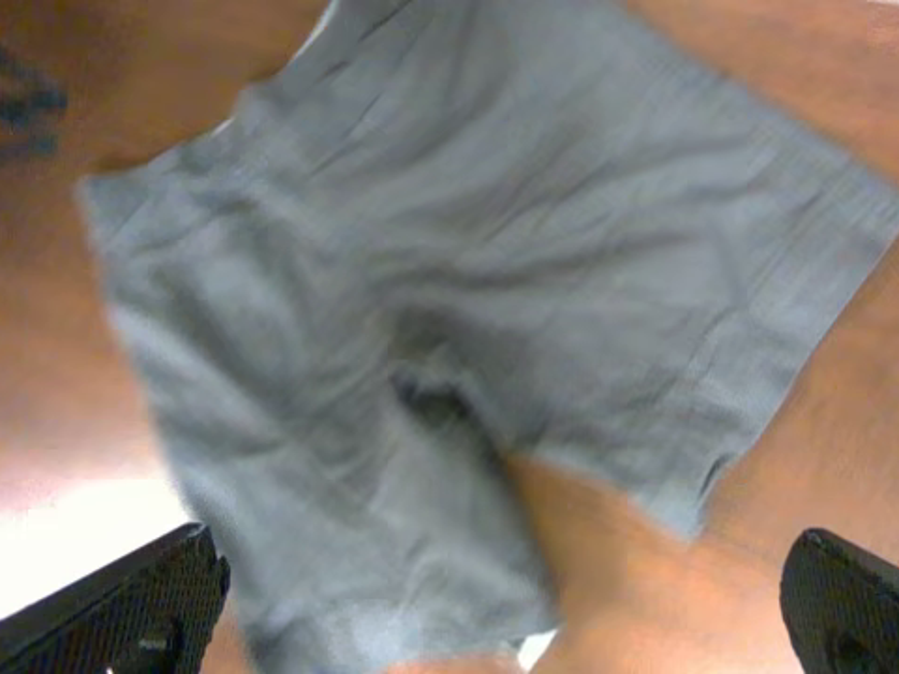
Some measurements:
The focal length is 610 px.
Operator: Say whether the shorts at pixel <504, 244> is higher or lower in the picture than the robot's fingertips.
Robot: higher
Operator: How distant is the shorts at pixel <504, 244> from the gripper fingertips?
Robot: about 0.401 metres
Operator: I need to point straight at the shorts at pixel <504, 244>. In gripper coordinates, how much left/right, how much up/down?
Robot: left 0.001 metres; down 0.063 metres
